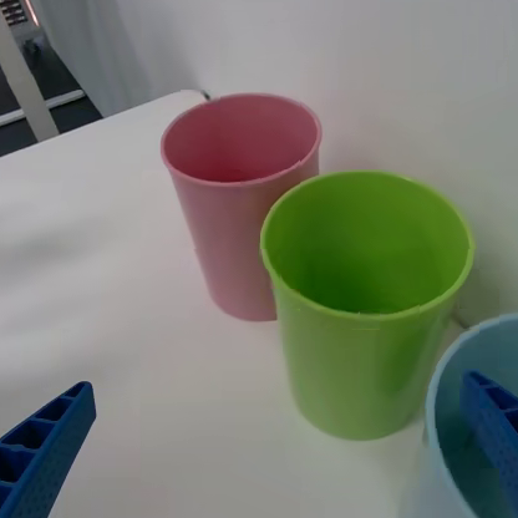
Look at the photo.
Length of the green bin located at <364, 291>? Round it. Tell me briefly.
25 cm end to end.
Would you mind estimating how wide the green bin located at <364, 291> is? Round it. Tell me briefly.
14 cm wide.
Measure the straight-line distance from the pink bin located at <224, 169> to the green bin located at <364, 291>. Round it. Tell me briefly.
It comes to 23 cm.
